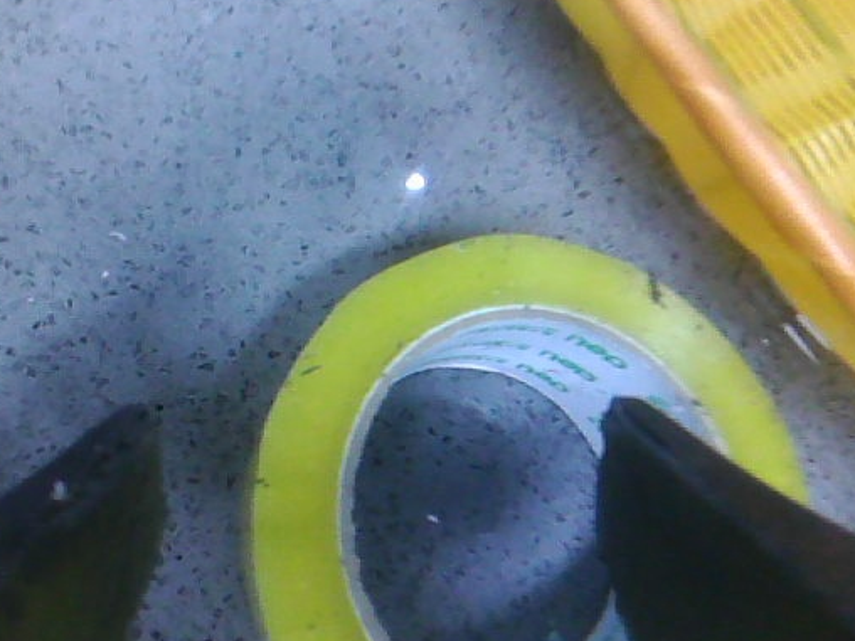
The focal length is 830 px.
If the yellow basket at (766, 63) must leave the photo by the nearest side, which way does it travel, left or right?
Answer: right
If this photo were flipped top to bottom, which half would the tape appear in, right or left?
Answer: right
